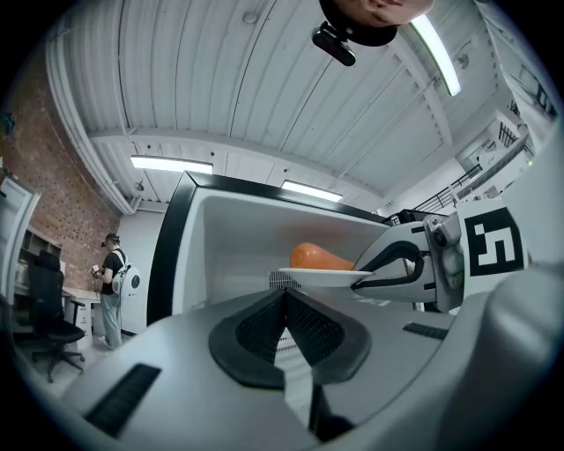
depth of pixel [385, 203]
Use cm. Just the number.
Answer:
296.5
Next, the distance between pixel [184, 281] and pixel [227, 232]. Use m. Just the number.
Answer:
0.106
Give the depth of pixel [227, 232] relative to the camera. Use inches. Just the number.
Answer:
7.5
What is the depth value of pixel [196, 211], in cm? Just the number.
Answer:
11.9
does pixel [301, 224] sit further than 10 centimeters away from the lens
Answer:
Yes.
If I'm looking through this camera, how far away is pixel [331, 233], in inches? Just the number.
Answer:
9.3
